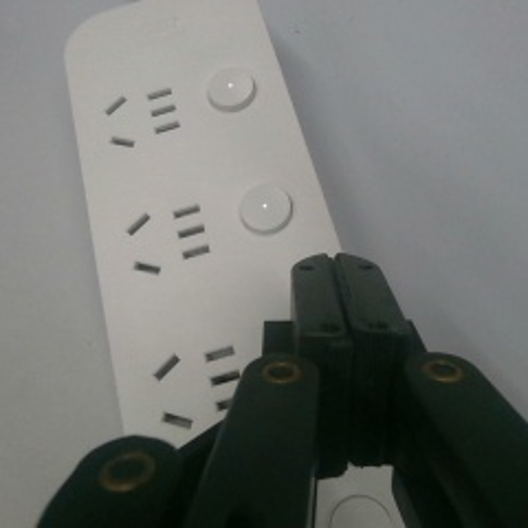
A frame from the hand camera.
How far should the button at [265, 203] move left/right, up/down and forward/back, in the camera's frame, to reach where the power strip at [210, 216] is? Give it in inches.
Answer: left 0.6 inches, down 0.1 inches, forward 0.1 inches
Fingers open to 1 inch. Is the button too wide for them?
1: Yes 2: No
Answer: 2
